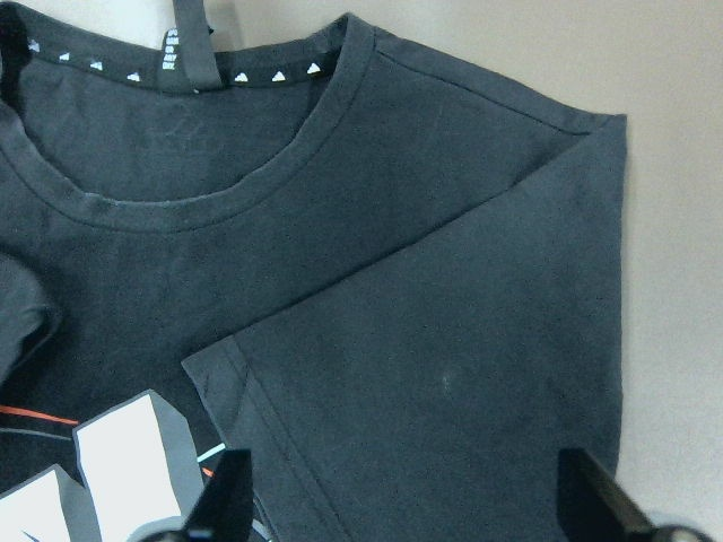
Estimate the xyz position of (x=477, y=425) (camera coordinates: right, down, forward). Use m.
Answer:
(0.055, 0.075, 0.252)

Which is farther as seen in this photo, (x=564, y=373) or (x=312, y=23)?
(x=312, y=23)

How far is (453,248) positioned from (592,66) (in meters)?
0.14

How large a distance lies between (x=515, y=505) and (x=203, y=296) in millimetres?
186

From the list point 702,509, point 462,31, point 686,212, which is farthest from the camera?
point 462,31

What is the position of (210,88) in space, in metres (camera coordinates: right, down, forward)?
(-0.087, -0.104, 0.300)

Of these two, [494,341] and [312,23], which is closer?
[494,341]

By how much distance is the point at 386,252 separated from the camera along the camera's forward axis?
282 mm

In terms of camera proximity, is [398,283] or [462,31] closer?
[398,283]

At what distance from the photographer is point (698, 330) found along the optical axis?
25.9 centimetres

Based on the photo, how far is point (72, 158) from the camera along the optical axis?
0.977 ft

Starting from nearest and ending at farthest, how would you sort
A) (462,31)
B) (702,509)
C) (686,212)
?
(702,509)
(686,212)
(462,31)

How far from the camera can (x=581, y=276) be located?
27.2cm

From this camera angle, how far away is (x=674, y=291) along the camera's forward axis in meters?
0.27

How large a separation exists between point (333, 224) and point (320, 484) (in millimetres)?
133

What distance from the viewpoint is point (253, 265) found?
0.28 metres

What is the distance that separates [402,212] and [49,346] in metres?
0.20

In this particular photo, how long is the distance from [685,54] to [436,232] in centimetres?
18.2

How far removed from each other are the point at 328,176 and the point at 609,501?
221 millimetres

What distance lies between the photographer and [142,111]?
30.4cm

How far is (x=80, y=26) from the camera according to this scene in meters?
0.32

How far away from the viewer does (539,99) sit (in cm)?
29.7

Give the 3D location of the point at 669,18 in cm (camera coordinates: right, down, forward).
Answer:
(18.3, -15.0, 31.0)
